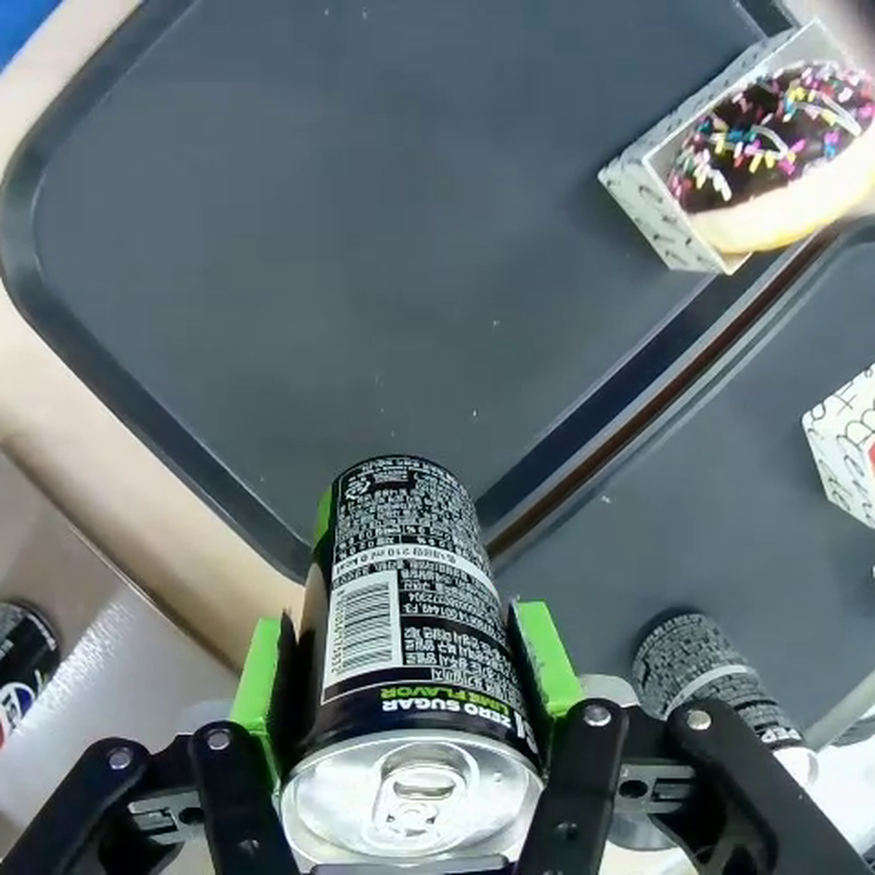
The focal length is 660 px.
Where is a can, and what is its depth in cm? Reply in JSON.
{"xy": [418, 748], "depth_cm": 10.1}
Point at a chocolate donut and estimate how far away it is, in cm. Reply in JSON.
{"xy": [790, 150], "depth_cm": 16.0}
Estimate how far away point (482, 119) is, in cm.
24.1
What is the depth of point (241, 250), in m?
0.26
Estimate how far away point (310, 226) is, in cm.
25.6
